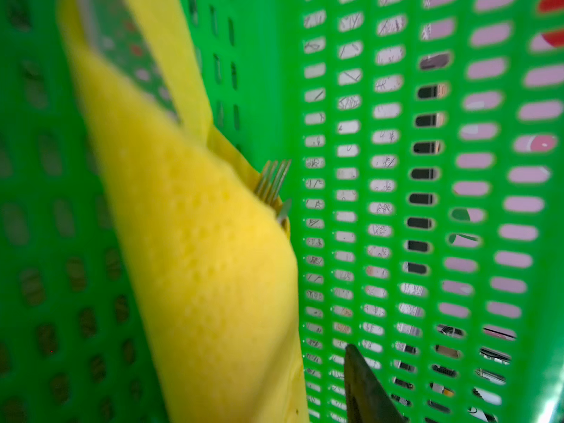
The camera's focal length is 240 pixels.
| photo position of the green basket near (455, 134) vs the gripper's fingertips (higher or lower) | higher |
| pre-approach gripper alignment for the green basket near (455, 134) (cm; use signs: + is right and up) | [4.9, 7.8] |
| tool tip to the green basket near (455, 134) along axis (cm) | 1.4 |
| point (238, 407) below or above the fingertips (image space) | below |
